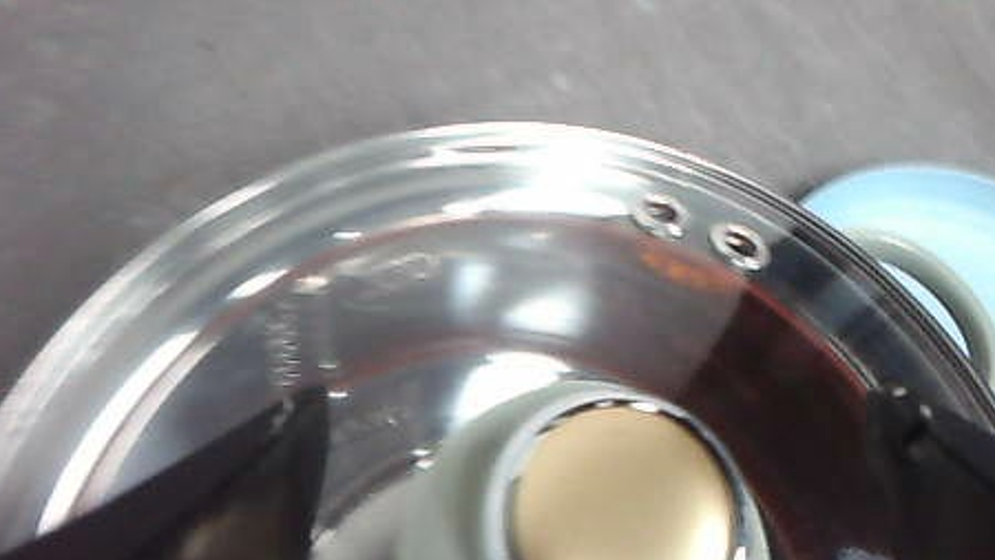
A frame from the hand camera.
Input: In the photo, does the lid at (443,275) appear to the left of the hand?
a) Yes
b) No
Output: a)
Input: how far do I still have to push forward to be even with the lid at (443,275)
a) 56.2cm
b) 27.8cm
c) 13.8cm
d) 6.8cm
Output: c)
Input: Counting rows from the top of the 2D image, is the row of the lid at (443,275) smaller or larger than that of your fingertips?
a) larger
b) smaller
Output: b)
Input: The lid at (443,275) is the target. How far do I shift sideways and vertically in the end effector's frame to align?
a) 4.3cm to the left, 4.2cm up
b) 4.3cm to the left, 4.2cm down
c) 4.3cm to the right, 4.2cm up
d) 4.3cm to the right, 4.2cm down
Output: b)
